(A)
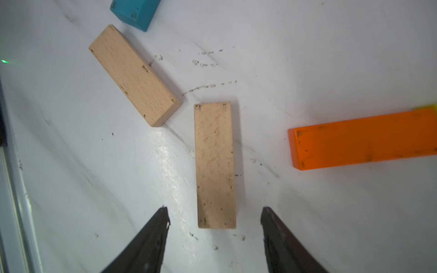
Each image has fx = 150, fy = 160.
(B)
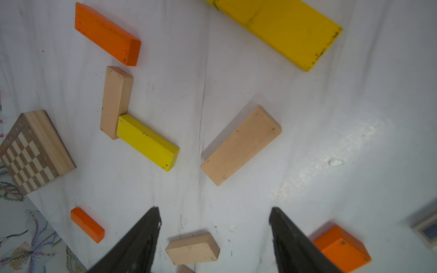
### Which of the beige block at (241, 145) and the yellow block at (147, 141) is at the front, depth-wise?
The beige block, it seems.

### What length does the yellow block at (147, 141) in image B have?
About 3.7 in, I think.

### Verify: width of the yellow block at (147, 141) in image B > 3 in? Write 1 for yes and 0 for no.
0

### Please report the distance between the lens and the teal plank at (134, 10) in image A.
4.9 in.

